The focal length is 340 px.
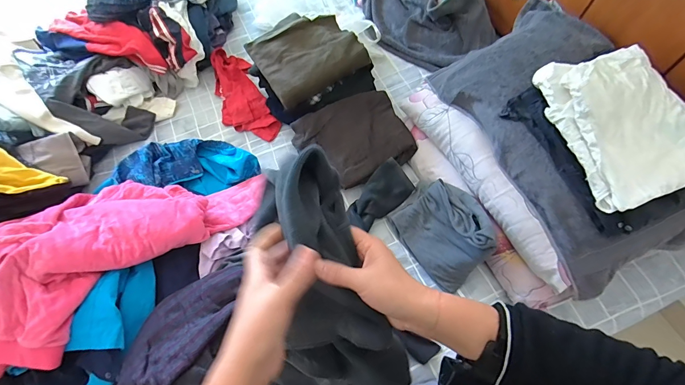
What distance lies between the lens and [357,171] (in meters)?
0.964

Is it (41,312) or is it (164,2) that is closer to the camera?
(41,312)

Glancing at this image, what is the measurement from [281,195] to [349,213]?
57.1cm

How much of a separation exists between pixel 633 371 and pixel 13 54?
149.3 cm

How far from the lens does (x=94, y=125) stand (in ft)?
3.261

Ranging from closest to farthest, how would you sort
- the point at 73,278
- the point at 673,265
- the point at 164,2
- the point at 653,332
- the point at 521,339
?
the point at 521,339
the point at 73,278
the point at 673,265
the point at 164,2
the point at 653,332

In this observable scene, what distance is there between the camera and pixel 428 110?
3.095 ft

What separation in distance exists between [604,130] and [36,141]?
52.44 inches

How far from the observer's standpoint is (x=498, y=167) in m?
0.811

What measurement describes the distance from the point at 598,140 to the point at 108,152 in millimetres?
1243

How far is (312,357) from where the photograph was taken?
0.374 metres

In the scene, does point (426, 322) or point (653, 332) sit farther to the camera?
point (653, 332)

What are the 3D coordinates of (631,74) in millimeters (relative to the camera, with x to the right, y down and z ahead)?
(592, -241, 715)

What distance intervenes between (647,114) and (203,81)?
1230mm

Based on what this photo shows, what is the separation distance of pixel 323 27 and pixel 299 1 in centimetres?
43.2

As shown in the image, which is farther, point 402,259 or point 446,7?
point 446,7

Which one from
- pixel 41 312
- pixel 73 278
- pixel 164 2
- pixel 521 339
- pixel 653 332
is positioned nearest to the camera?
pixel 521 339

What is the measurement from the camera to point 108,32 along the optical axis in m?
1.033

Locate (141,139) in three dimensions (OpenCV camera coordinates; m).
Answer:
(-0.639, -0.167, 1.085)

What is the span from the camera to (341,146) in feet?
3.297

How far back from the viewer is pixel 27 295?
2.096 ft

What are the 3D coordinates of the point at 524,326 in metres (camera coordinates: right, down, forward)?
(0.153, 0.113, 0.293)

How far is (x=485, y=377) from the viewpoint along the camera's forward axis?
1.054ft
